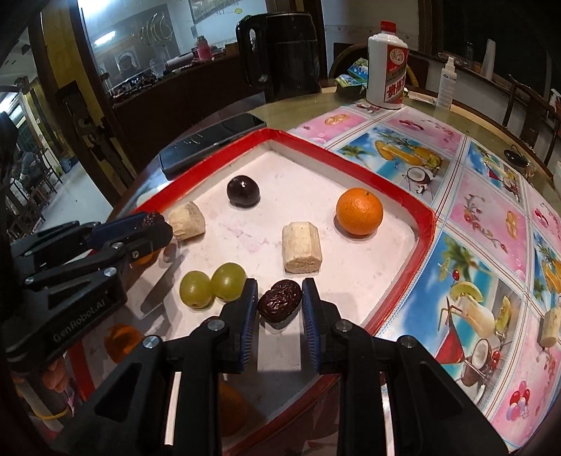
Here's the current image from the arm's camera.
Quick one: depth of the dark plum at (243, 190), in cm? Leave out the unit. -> 17.9
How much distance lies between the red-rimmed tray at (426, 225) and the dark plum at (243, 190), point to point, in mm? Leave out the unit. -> 153
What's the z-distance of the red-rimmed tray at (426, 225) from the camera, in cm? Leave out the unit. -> 13.9
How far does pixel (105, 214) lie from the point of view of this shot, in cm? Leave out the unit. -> 95.4
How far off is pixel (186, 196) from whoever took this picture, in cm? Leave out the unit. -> 20.5
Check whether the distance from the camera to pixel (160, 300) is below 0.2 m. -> Yes.
